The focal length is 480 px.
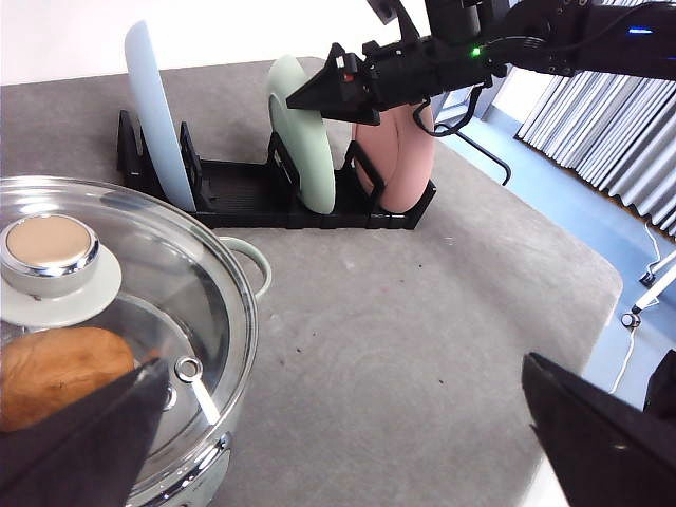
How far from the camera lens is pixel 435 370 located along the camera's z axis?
54.8cm

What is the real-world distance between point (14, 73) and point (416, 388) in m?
0.670

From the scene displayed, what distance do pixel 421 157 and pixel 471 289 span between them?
0.210 m

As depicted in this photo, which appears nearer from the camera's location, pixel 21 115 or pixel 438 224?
pixel 21 115

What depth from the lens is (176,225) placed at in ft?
1.260

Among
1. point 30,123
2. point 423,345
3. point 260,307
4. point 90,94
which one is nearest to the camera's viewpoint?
point 260,307

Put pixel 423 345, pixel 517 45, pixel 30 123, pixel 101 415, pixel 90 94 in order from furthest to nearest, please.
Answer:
pixel 90 94 > pixel 30 123 > pixel 423 345 > pixel 517 45 > pixel 101 415

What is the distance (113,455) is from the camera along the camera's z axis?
9.4cm

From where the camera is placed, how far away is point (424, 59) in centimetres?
47.0

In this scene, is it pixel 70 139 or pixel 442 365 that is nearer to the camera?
pixel 442 365

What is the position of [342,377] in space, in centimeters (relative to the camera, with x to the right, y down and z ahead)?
(-0.9, 12.9, 49.6)

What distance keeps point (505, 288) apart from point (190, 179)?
46.5 centimetres

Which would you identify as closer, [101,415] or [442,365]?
[101,415]

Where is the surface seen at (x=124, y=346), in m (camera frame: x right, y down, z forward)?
(-0.157, 0.065, 0.332)

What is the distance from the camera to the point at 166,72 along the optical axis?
0.825 meters

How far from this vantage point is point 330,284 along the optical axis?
59.0 centimetres

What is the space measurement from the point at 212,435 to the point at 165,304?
175 millimetres

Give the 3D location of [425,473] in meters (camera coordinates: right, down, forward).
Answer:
(0.069, 0.207, 0.451)

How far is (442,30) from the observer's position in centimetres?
44.8

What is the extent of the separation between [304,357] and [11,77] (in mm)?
562

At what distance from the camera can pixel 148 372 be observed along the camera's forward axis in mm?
114

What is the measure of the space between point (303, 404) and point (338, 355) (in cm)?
7.3

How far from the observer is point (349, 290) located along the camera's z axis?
59.4 cm
